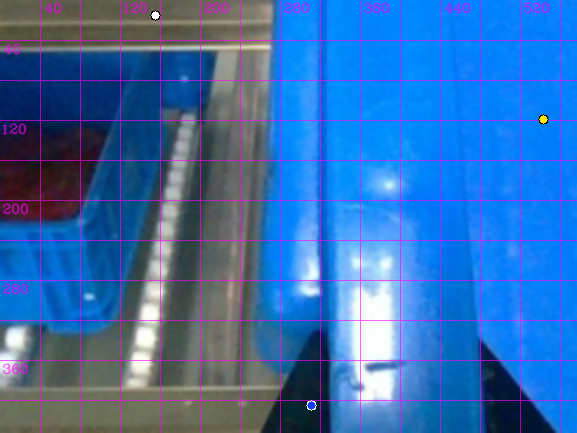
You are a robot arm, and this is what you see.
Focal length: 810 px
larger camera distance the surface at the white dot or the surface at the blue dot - the surface at the white dot
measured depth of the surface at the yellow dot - 0.265 m
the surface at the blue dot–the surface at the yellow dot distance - 0.205 m
